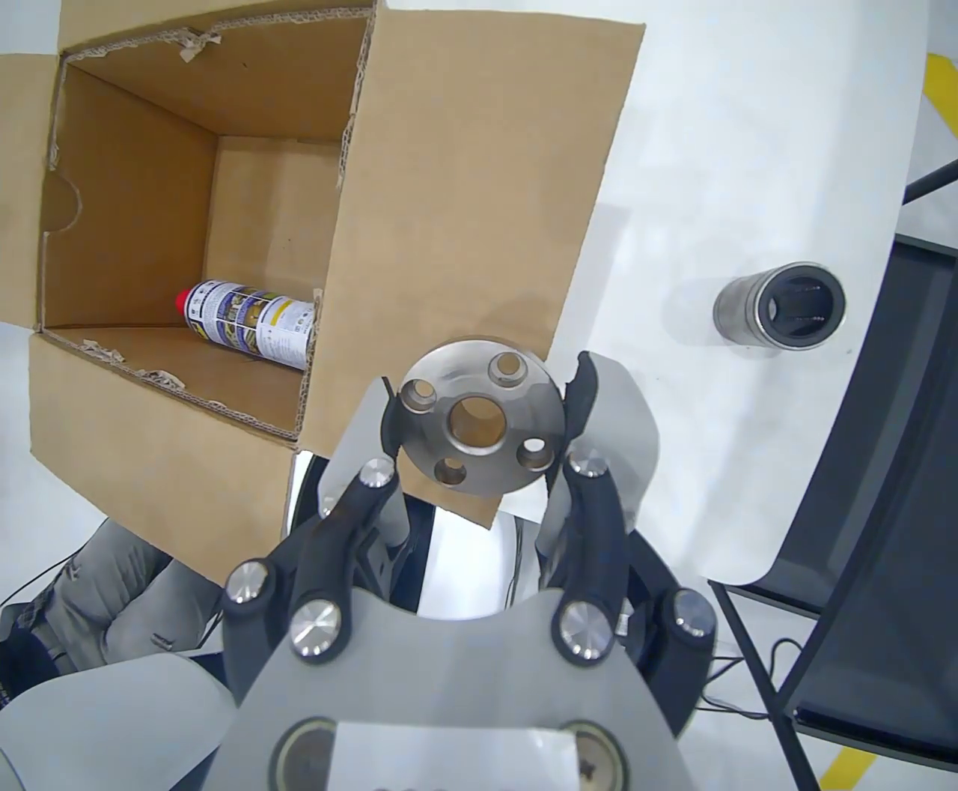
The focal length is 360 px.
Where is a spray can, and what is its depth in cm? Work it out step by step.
Pixel: (251, 322)
Endpoints: (237, 350), (253, 288)
Apparent span = √((253 - 237)² + (350 - 288)²) = 64 px
Real span ≈ 6.0 cm
Distance from the camera = focal length · real span / apparent span = 360 · 6.0 / 64 = 33.8 cm
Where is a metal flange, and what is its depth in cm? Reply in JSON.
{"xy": [509, 413], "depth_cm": 11.1}
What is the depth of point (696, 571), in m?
0.303
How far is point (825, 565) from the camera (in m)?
0.711
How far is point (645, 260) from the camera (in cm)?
27.9
